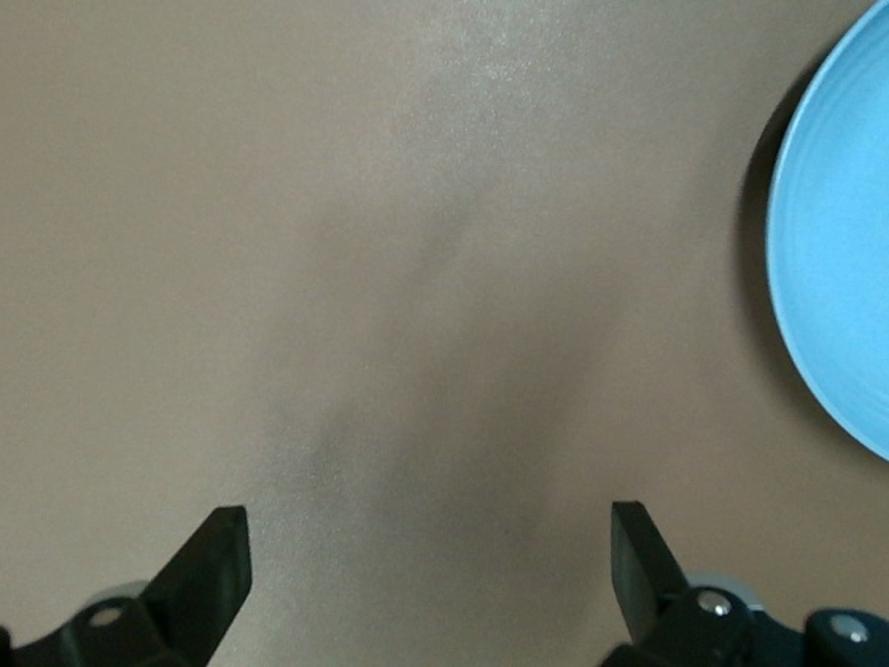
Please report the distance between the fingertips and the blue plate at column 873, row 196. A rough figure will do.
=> 8 in
